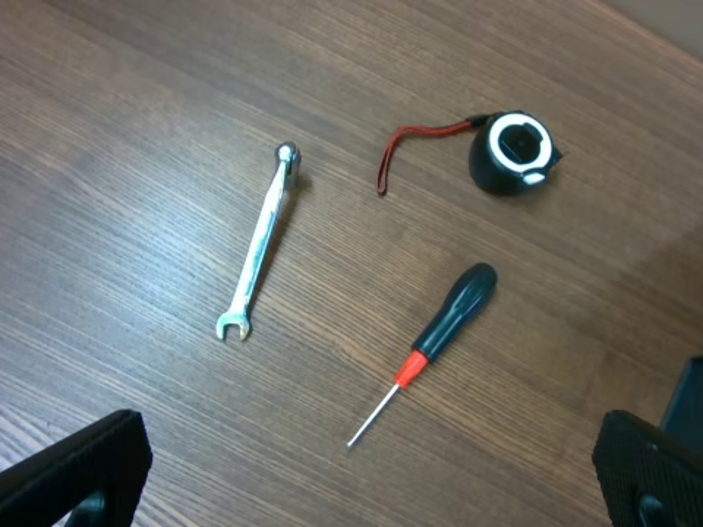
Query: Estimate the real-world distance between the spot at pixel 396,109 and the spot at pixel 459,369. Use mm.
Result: 195 mm
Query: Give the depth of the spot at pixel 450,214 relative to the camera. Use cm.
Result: 33.6 cm
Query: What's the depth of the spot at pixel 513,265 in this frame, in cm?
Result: 33.0 cm
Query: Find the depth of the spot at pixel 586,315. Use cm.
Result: 32.5 cm
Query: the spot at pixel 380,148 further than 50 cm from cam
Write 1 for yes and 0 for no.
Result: 0
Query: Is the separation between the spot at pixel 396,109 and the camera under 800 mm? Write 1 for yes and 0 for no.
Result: 1
